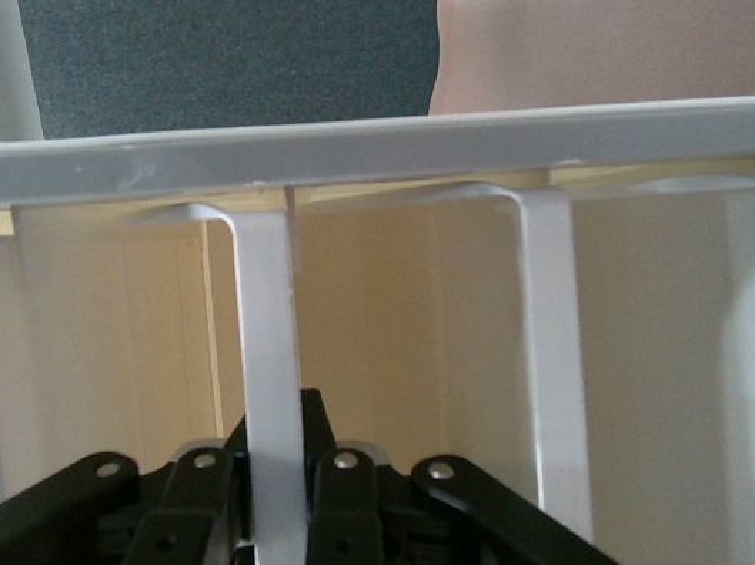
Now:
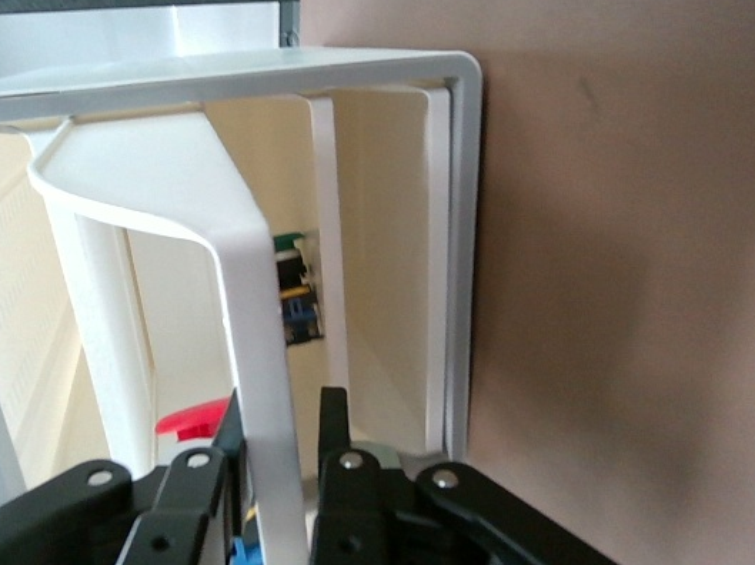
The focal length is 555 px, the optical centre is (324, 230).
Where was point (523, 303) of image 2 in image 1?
out of view
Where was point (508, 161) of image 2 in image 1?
out of view
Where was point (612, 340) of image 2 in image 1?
out of view
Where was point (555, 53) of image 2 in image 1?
out of view
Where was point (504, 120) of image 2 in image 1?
out of view
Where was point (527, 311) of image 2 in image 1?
out of view
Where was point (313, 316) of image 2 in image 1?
out of view
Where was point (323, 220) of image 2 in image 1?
[551, 470]
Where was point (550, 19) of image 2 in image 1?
out of view
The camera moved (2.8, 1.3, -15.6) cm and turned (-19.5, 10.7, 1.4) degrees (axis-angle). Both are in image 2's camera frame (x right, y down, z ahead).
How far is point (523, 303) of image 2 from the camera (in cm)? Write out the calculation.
Match in image 1: out of view, so can't triangulate
Depth by eye ≈ 28.9 cm
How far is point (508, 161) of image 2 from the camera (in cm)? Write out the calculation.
Match in image 1: out of view, so can't triangulate
Depth by eye ≈ 28.6 cm
